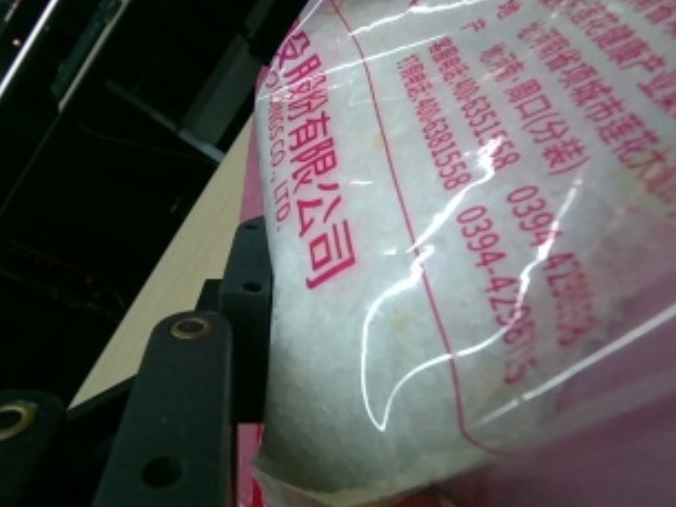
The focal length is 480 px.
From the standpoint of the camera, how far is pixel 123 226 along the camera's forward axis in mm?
1787

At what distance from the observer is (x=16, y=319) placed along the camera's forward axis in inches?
51.72

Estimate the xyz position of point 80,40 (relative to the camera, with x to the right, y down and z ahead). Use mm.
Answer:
(-716, -593, 1289)

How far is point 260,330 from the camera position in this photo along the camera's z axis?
0.08 metres

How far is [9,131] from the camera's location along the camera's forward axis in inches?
55.61

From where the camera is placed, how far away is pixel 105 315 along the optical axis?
1747mm

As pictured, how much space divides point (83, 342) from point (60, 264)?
53.7cm

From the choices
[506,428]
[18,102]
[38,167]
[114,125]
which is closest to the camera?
[506,428]

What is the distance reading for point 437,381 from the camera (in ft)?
0.21

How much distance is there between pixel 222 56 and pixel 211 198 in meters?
1.31

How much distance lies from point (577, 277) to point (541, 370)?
1.3 centimetres

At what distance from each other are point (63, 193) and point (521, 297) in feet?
6.28

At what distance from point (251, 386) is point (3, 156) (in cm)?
173.6

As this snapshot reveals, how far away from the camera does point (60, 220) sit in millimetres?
1709

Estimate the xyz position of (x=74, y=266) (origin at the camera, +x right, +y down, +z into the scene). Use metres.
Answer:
(-1.030, 0.052, 1.807)

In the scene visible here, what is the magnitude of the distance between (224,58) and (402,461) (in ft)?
5.70

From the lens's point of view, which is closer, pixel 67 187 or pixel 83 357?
pixel 83 357

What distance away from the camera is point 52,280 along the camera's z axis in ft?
5.83

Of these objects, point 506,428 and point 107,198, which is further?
point 107,198

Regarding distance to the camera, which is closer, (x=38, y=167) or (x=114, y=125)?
(x=38, y=167)

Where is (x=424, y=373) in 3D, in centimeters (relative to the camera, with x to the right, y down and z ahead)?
(1.2, 1.6, 6.6)

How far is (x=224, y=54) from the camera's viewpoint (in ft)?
5.29

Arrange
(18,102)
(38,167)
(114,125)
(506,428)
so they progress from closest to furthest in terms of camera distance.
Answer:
(506,428) < (38,167) < (18,102) < (114,125)
